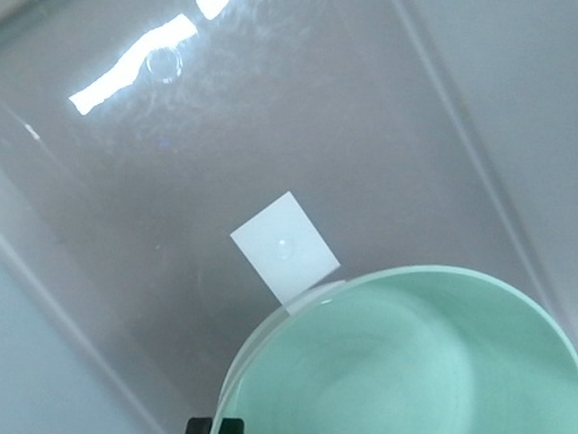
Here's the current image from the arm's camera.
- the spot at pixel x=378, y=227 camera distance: 26.0 cm
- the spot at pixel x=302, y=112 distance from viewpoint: 24.3 cm
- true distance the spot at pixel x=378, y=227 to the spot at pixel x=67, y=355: 16.3 cm
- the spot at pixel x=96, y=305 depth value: 24.0 cm
